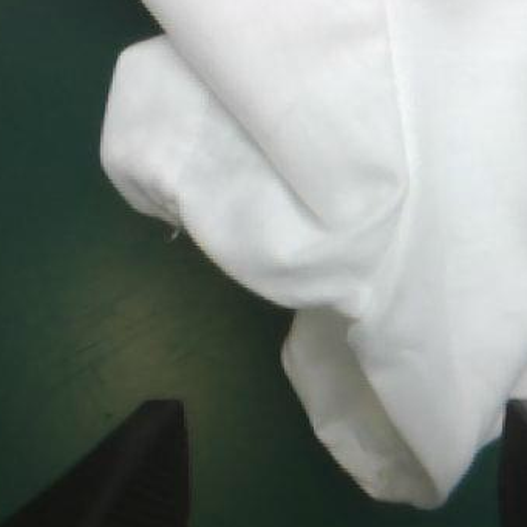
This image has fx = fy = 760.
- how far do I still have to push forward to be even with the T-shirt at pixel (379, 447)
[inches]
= 1.9
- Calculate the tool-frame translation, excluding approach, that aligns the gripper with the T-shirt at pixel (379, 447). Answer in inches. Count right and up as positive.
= 0.3, -1.3
